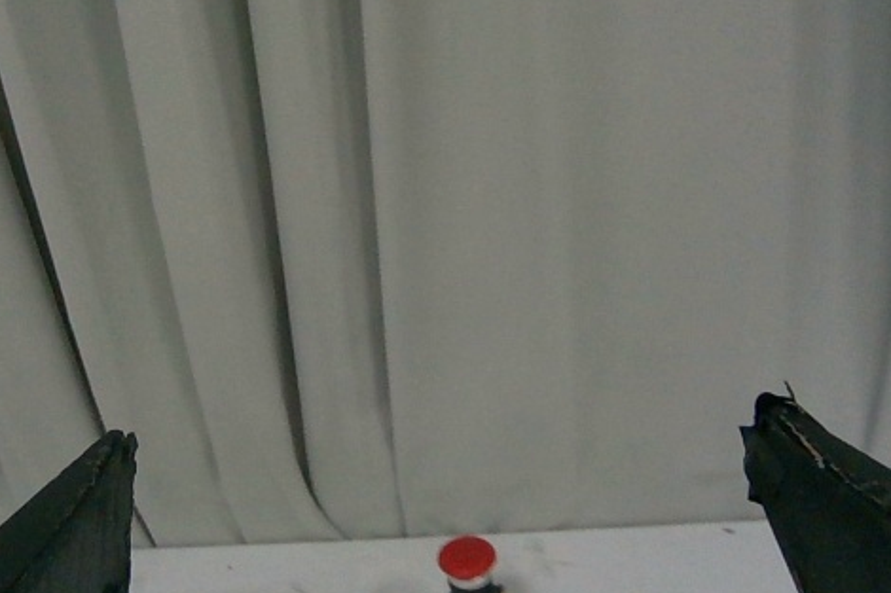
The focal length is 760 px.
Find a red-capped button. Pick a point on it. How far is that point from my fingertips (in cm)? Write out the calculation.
Where the fingertips would meet: at (409, 434), depth ≈ 10.0 cm
Red-capped button: at (469, 557), depth ≈ 48.3 cm
Forward = object depth − fingertip depth = 48.3 − 10.0 = 38.3 cm
Right of the fingertips ≈ 6.8 cm
Down from the fingertips ≈ 16.6 cm
Distance = √(forward² + right² + down²) = √(38.3² + 6.8² + 16.6²) = 42.3 cm
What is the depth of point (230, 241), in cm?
51.8
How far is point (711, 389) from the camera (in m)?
0.53
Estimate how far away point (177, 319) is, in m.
0.57
